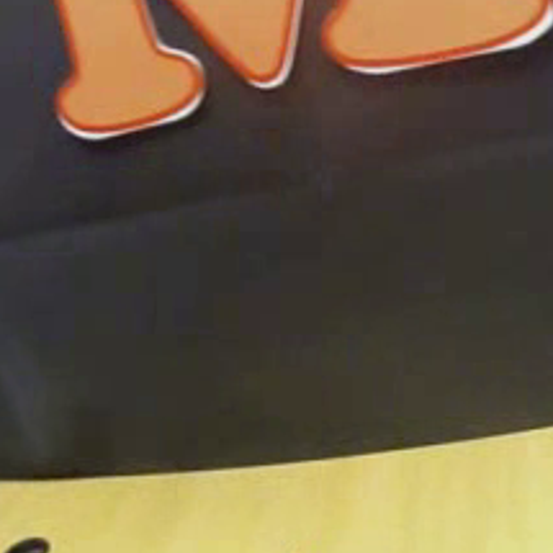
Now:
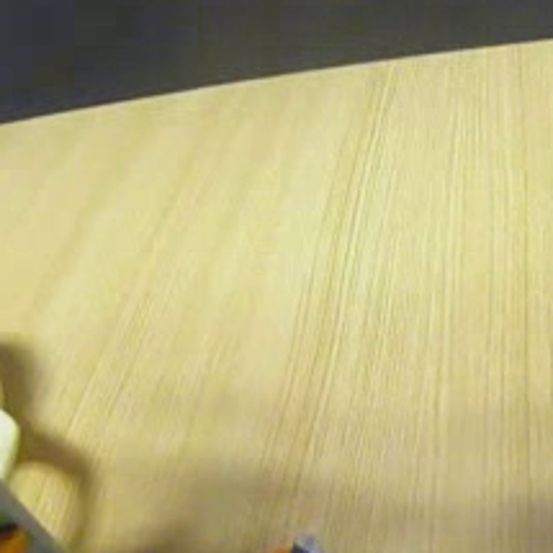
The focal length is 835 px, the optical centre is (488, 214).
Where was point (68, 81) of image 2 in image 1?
[255, 437]
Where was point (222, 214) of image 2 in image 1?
out of view
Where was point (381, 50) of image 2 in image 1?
out of view
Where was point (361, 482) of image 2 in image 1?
out of view
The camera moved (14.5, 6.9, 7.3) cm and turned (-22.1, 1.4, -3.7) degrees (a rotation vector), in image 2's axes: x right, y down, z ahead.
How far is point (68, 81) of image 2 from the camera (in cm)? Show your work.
Match in image 1: (255, 437)
Lens distortion: too large to triangulate
Depth by eye ≈ 69.9 cm
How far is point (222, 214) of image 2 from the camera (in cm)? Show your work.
Match in image 1: out of view, so can't triangulate
Depth by eye ≈ 56.5 cm
